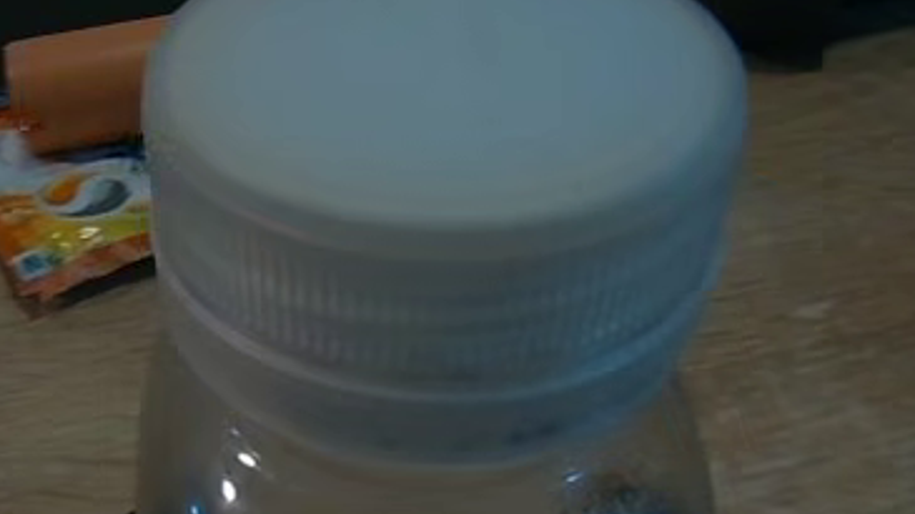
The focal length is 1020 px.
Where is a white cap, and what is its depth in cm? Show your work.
Pixel: (449, 154)
Edges: (156, 198), (730, 198)
Span in the image = 730 - 156 = 574 px
Physical span ≈ 3.4 cm
Distance = focal length · physical span / span in the image = 1020 · 3.4 / 574 = 6.0 cm
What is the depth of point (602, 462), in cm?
6.4
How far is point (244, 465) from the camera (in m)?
0.065
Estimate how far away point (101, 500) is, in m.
0.203
